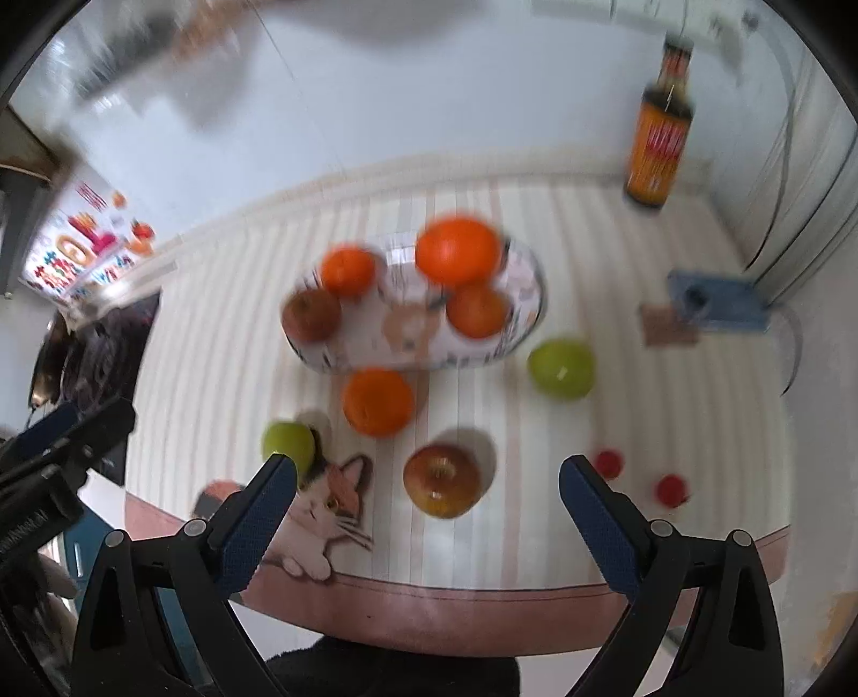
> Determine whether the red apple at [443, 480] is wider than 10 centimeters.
No
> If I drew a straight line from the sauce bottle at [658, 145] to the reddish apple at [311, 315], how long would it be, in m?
Around 0.429 meters
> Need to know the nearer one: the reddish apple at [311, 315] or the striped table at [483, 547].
The striped table
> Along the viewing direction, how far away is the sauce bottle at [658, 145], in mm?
Around 242 millimeters
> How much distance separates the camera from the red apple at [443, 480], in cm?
Around 24.0 centimeters
